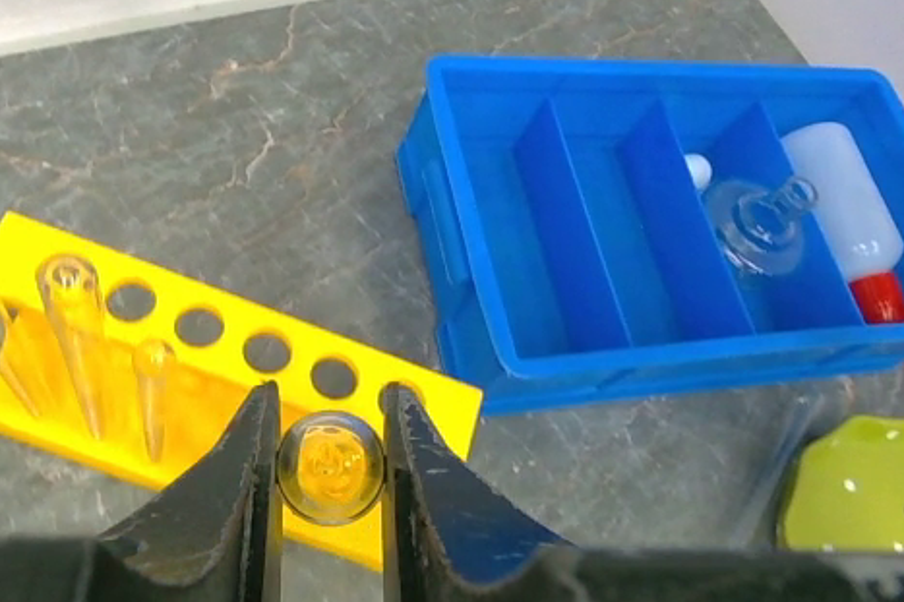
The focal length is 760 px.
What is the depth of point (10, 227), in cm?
33.3
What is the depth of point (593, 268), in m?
0.44
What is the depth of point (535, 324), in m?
0.47
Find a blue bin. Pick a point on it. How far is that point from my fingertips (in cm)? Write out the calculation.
Where the fingertips would meet: pixel (339, 405), depth ≈ 14.9 cm
Blue bin: pixel (583, 283), depth ≈ 45.2 cm
Ahead = object depth − fingertip depth = 45.2 − 14.9 = 30.3 cm
Right of the fingertips ≈ 14.2 cm
Down from the fingertips ≈ -3.5 cm
Total distance = √(ahead² + right² + down²) = √(30.3² + 14.2² + (-3.5)²) = 33.6 cm
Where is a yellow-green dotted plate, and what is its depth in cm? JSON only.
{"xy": [860, 481], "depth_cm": 47.1}
